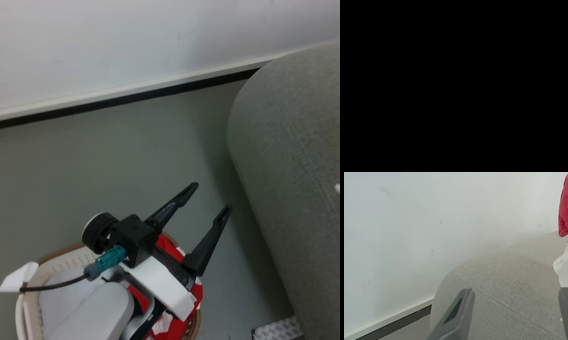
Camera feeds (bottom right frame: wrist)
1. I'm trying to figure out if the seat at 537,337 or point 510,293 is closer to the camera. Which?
The seat at 537,337 is in front.
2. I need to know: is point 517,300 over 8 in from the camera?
Yes
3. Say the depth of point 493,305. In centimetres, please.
It's 39.4 cm away.
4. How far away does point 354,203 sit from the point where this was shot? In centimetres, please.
The camera is 53.9 cm from point 354,203.
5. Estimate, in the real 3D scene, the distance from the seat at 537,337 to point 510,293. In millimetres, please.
~100 mm
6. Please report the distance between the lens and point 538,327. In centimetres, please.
Point 538,327 sits about 33.4 cm away.
